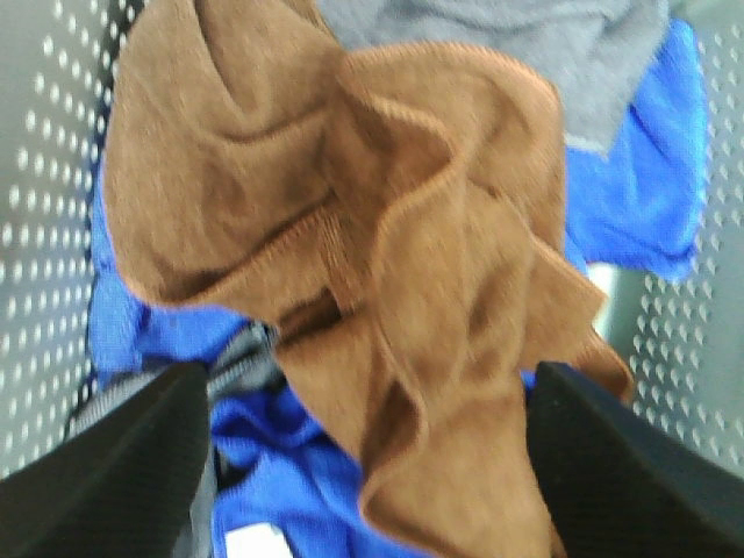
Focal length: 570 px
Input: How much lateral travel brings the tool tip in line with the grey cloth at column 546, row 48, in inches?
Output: right 3.1 inches
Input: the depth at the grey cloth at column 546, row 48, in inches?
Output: about 9.8 inches
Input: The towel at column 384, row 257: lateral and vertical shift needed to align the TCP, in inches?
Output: right 0.2 inches; up 0.7 inches
